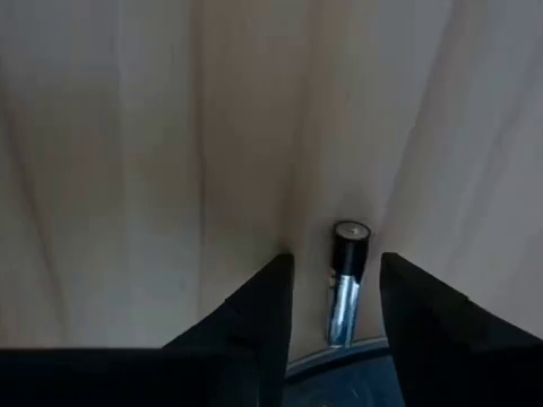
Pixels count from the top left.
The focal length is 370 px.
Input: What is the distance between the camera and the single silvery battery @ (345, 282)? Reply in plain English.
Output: The camera is separated from the single silvery battery @ (345, 282) by 10.7 centimetres.
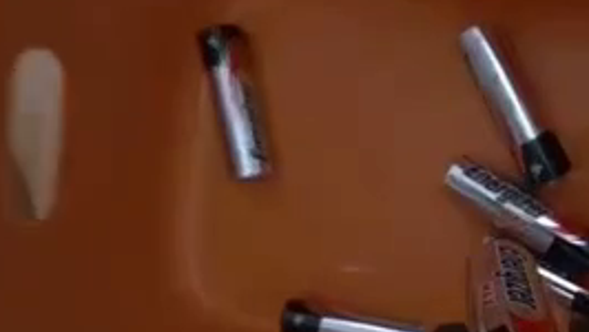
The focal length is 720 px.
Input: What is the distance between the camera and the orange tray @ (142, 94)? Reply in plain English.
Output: The camera is separated from the orange tray @ (142, 94) by 23.8 centimetres.
